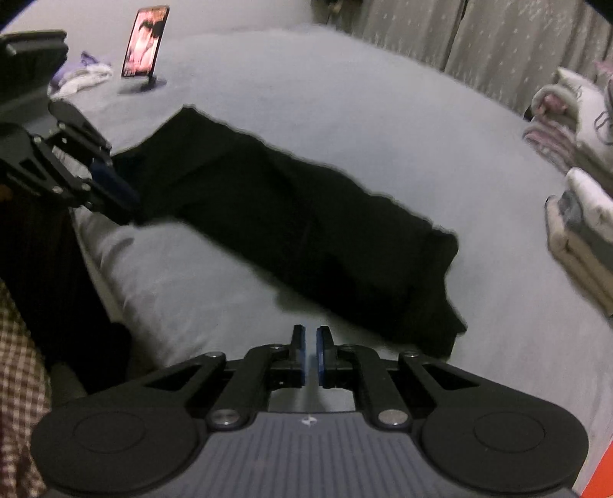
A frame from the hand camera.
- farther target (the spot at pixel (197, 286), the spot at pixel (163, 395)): The spot at pixel (197, 286)
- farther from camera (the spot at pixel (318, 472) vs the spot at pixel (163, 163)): The spot at pixel (163, 163)
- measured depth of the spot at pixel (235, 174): 254 mm
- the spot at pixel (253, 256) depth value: 212 mm
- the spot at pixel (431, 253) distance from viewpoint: 211 mm
